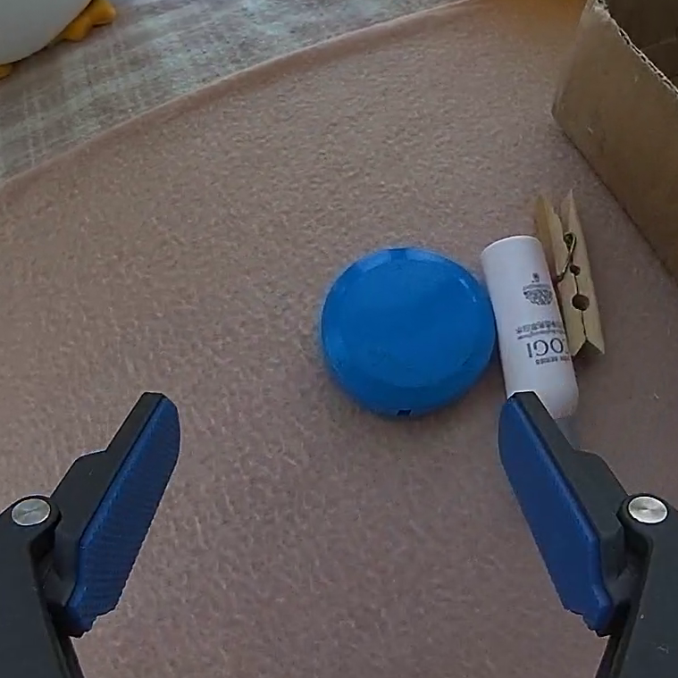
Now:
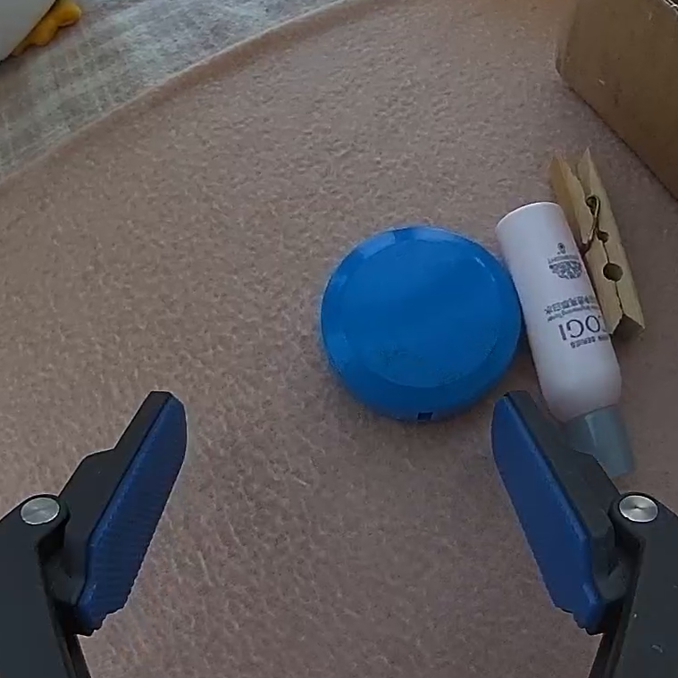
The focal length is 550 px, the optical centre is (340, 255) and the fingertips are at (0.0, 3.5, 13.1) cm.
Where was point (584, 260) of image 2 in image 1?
[556, 289]
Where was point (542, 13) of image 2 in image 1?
[545, 58]
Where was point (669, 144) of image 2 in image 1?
[645, 192]
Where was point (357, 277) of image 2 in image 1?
[354, 288]
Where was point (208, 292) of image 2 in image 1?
[221, 289]
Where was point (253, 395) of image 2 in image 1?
[255, 382]
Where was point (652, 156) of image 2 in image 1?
[630, 201]
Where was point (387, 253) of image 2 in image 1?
[383, 268]
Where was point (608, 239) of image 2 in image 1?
[580, 273]
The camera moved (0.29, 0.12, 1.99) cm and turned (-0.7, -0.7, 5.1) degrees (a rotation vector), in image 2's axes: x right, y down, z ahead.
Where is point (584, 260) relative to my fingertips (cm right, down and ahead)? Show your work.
Match in image 1: (556, 289)
Lens distortion: too large to triangulate
Depth by eye ≈ 13.6 cm
Right of the camera ≈ 6.5 cm
Down from the camera ≈ 0.1 cm
Offset = (right, down, depth) - fingertips = (6.5, 0.1, 13.6) - (0.0, 3.5, 13.1) = (6.5, -3.4, 0.5) cm
Between the fingers? no
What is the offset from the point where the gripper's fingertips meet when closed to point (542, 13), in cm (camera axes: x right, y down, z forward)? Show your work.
Match in image 1: (545, 58)
Lens distortion: too large to triangulate
Depth by eye ≈ 19.9 cm
Right of the camera ≈ 8.3 cm
Down from the camera ≈ -9.9 cm
Offset = (right, down, depth) - fingertips = (8.3, -9.9, 19.9) - (0.0, 3.5, 13.1) = (8.3, -13.4, 6.8) cm
Between the fingers? no
